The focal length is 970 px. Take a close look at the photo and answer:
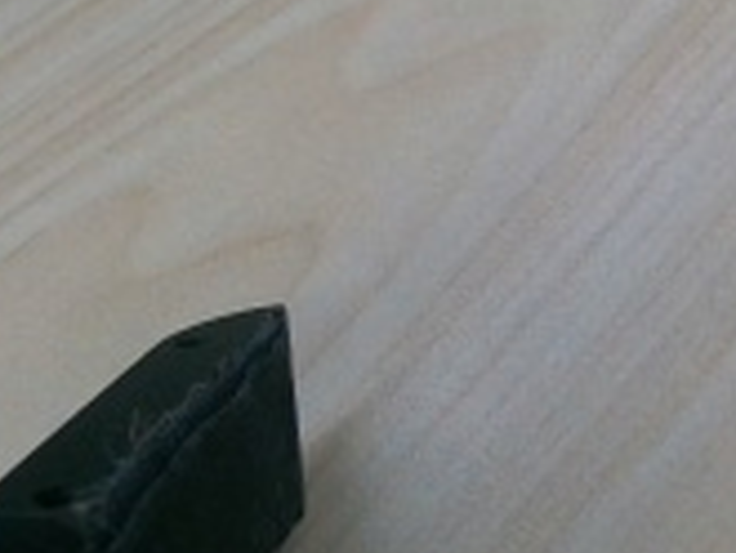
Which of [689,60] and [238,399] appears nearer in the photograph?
[238,399]

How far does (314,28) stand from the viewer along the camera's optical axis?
14.1 cm

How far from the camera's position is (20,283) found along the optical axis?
128mm

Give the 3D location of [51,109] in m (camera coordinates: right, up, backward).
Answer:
(-0.040, 0.022, -0.142)

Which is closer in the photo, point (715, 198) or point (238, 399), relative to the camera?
point (238, 399)

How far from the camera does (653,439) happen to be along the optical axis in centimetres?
10.2

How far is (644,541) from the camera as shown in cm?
9.7

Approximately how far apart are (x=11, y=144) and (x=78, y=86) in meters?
0.012

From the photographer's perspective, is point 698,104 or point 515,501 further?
point 698,104

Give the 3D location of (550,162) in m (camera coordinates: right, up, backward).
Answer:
(0.023, 0.015, -0.122)

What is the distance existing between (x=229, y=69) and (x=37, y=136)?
0.085ft

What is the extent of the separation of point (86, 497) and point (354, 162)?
0.070m

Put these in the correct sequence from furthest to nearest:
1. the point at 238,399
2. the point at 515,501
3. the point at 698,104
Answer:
1. the point at 698,104
2. the point at 515,501
3. the point at 238,399

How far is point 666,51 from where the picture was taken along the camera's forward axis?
12.8 cm

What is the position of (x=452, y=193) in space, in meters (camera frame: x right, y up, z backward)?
(0.011, 0.010, -0.123)

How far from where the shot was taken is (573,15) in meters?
0.134

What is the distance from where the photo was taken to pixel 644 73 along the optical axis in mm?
127

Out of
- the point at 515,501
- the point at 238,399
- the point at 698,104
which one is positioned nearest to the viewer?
the point at 238,399

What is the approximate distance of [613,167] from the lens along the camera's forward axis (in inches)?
4.74

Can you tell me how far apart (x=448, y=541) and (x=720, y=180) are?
2.19 inches

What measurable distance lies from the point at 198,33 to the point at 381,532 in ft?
0.252

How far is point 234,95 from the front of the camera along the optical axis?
137 mm

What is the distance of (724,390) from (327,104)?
6.4cm
